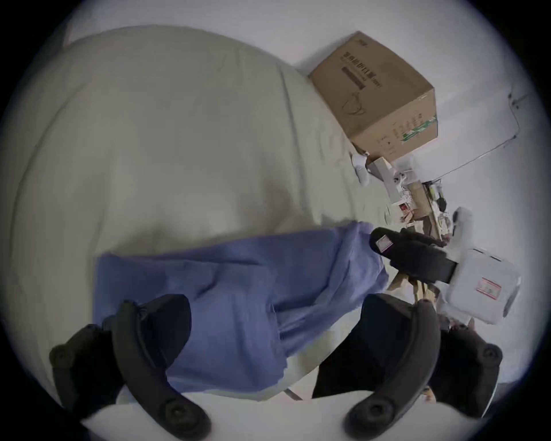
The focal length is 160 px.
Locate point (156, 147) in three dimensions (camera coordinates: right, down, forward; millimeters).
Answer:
(-148, -92, 154)

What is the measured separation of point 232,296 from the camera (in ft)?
0.476

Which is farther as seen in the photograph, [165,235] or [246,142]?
[246,142]

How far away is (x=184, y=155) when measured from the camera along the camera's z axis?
17.5cm

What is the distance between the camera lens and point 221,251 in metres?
0.160

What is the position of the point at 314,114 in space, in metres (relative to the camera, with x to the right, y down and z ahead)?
(0.133, -0.371, 0.479)

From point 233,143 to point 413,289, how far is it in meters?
0.878

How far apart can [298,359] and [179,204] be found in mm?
249

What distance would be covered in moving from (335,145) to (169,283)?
0.551 metres

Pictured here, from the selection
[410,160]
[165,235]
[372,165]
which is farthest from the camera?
[410,160]

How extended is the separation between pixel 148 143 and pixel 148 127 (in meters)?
0.031

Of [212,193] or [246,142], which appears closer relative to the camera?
[212,193]

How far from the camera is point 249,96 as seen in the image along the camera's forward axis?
0.972ft

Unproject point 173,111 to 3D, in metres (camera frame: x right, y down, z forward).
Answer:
(-0.154, -0.165, 0.178)

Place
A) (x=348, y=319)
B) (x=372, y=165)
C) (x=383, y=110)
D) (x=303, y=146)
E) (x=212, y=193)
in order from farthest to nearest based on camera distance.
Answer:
(x=372, y=165) → (x=383, y=110) → (x=303, y=146) → (x=348, y=319) → (x=212, y=193)

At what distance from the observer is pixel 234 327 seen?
13.4 centimetres

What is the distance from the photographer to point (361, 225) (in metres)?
0.283

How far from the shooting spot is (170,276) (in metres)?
0.123

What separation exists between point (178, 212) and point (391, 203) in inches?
36.45

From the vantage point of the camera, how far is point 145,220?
0.131 meters

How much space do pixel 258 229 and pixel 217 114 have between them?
20.5 centimetres

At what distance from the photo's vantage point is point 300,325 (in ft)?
0.587

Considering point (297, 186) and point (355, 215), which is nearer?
point (297, 186)
